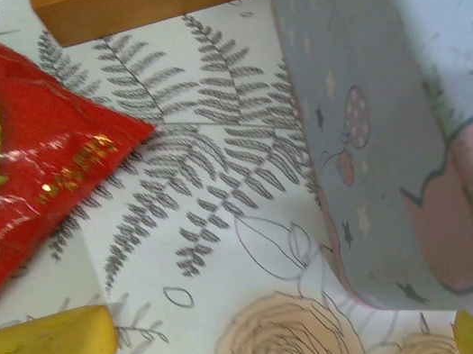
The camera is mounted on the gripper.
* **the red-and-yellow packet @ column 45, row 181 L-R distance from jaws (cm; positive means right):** -6.5
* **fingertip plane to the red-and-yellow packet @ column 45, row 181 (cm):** 1.7
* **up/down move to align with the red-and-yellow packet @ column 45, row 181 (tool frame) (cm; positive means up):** +3.2
